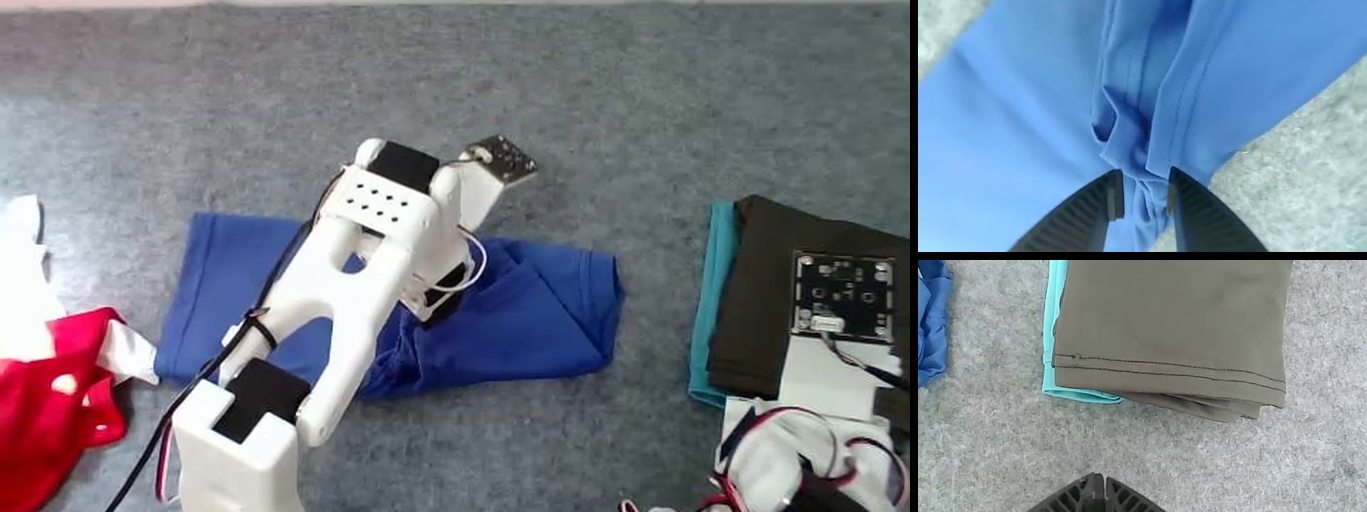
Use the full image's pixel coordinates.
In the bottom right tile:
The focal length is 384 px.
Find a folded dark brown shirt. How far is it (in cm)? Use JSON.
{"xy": [1175, 295], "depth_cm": 24.0}
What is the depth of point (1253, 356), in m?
0.25
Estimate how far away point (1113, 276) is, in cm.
23.2
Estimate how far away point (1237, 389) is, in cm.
23.9
